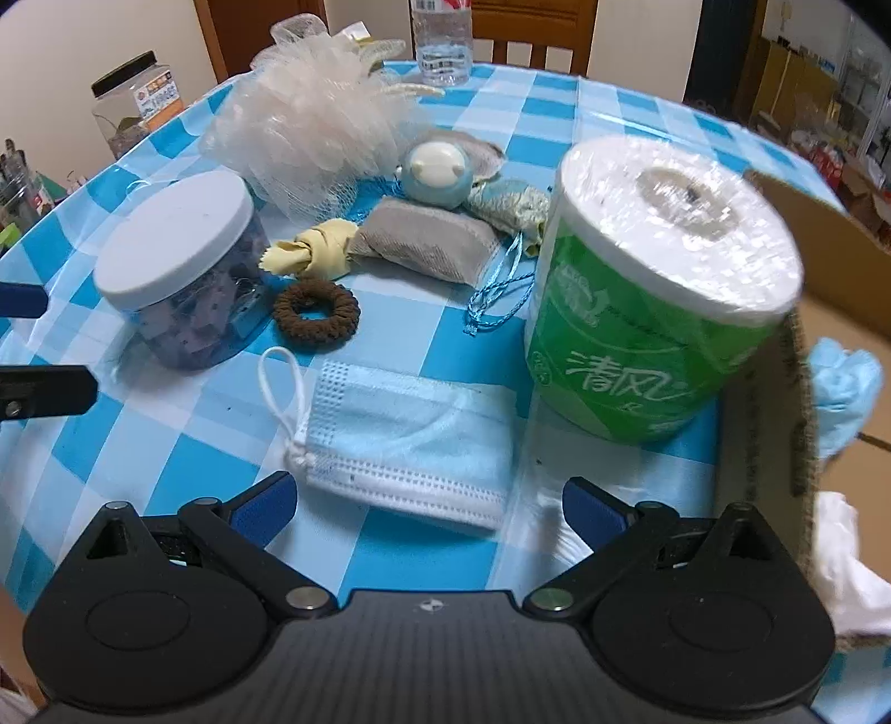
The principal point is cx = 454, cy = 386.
Estimate the camera-relative 3D coordinates of the toilet roll. Units: centimeters. Axes: x forward, y right, z up. Answer: (9.9, 6.6, 3.2)
where is the blue face mask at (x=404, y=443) relative to the camera? answer as x, y, z in centimeters, using x forward, y right, z up. Answer: (15.0, -1.0, -2.2)
Hey, could you tell me where the yellow knotted rag sits relative to the gripper camera? Give me x, y, z in centimeters, with the axes defined as x forward, y right, z up. Answer: (22.0, -6.5, 7.4)
